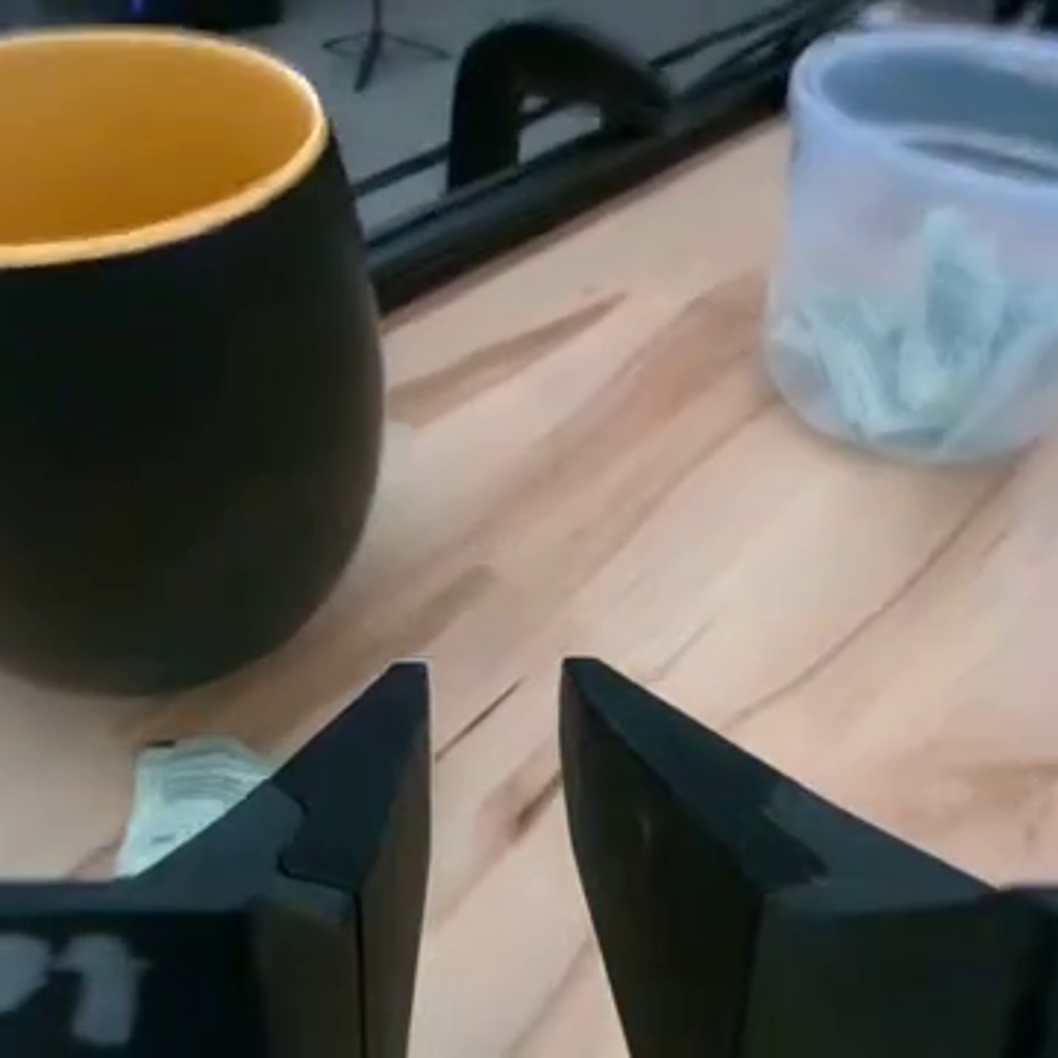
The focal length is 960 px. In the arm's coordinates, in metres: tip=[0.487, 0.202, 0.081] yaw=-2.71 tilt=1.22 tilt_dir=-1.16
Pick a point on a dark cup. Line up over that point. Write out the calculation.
Dark cup: at (48, 245)
Where the gripper would land: (458, 997)
Error right in the picture ~ -0.061 m
Error up in the picture ~ 0.048 m
Picture right, in the arm's axes = (cos(yaw), sin(yaw)) = (cos(-2.71), sin(-2.71)) = (-0.908, -0.418)
Picture up, in the arm's axes = (-sin(yaw), cos(yaw)) = (0.418, -0.908)
Move = error right * picture right + error up * picture up = -0.061 * (-0.908, -0.418) + 0.048 * (0.418, -0.908) = (0.075, -0.018) m
Goal = tip + move = (0.487, 0.202) + (0.075, -0.018) = (0.562, 0.184) m
Distance to move = sqrt(0.075**2 + (-0.018)**2) = 0.077 m
Lined up already (within 0.02 m)? 0.077 >= 0.02, so no
